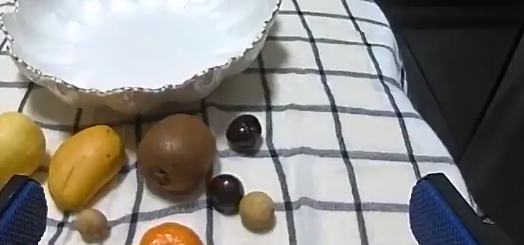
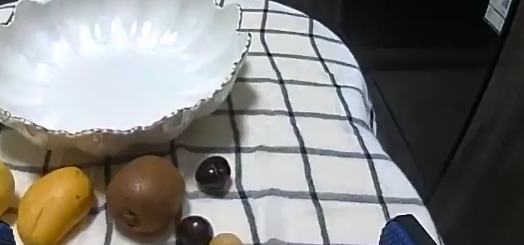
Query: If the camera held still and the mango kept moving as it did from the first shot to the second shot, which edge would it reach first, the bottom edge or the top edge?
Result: the bottom edge
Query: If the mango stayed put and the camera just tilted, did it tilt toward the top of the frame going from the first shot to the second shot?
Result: yes
